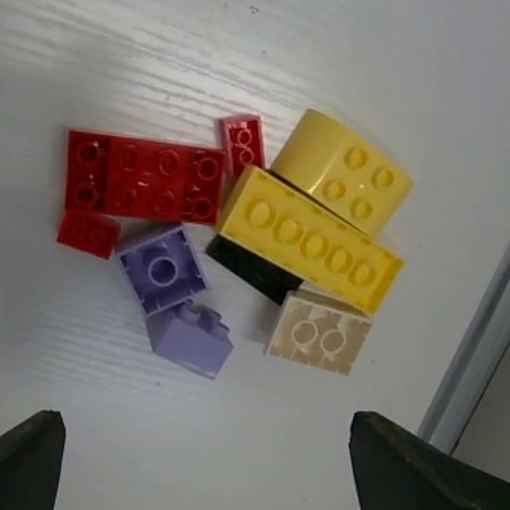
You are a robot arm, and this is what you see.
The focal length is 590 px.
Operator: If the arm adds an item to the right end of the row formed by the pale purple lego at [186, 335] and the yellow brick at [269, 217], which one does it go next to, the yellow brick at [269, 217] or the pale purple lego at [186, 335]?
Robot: The yellow brick
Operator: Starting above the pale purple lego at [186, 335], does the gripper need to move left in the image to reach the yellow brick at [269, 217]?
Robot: No
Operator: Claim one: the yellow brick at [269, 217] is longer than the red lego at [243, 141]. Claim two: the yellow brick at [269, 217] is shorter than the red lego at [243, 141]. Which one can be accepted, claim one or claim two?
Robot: Claim one
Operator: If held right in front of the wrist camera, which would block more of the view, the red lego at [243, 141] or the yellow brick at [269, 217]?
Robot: The yellow brick
